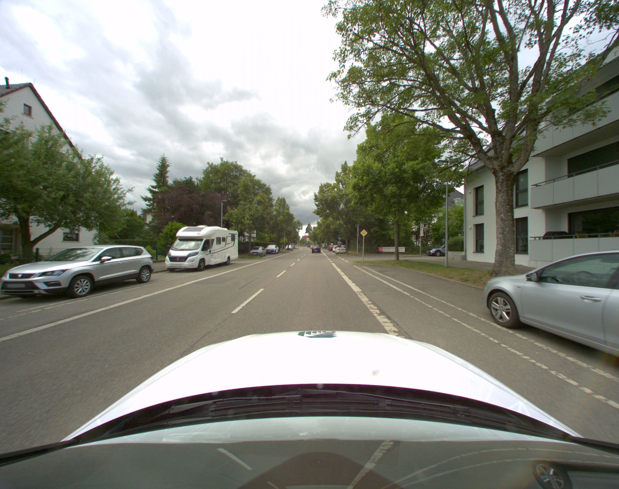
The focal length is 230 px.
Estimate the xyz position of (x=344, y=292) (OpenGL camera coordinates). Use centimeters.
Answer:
(101, -157, -752)

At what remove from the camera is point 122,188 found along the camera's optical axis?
15585mm

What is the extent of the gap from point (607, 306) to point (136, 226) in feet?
129

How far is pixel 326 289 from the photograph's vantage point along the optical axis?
7861 millimetres

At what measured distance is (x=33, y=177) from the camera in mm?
10661

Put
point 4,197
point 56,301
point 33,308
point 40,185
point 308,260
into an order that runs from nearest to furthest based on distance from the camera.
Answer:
point 33,308 → point 56,301 → point 4,197 → point 40,185 → point 308,260

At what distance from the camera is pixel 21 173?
9159 mm

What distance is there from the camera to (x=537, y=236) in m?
12.9

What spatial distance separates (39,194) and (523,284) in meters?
17.7

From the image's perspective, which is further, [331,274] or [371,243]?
[371,243]

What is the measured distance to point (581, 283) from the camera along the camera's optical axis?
3.01 m

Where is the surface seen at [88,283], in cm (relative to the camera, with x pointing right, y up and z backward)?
(-714, -125, -736)

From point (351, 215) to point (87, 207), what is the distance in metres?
27.6

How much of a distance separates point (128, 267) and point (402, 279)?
11.0 m

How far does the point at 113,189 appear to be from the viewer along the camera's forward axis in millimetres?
14856

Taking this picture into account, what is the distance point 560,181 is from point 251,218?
2427 cm

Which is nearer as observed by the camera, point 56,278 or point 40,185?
point 56,278

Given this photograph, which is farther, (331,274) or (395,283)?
(331,274)

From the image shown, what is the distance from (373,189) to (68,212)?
17.3 meters

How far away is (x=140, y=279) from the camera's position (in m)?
9.57

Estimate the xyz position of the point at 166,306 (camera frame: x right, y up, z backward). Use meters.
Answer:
(-3.76, -1.59, -5.91)

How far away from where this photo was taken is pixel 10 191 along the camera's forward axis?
1031cm

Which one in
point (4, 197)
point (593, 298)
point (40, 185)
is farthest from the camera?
point (40, 185)
